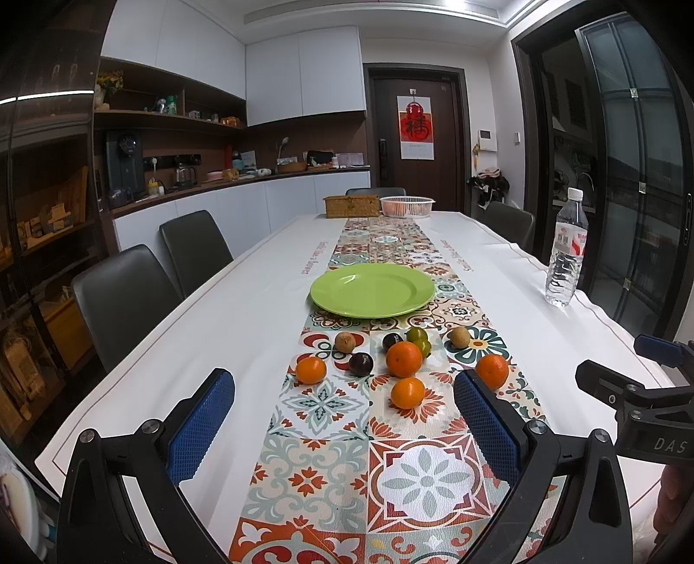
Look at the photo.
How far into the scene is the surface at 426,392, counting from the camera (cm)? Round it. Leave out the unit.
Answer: 27
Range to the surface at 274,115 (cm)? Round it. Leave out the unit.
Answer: 180
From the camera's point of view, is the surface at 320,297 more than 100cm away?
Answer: No
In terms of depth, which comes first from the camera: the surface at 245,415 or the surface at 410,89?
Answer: surface at 245,415
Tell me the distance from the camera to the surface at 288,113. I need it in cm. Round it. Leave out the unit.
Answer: 178
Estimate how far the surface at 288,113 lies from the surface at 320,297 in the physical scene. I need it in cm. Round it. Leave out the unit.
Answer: 204
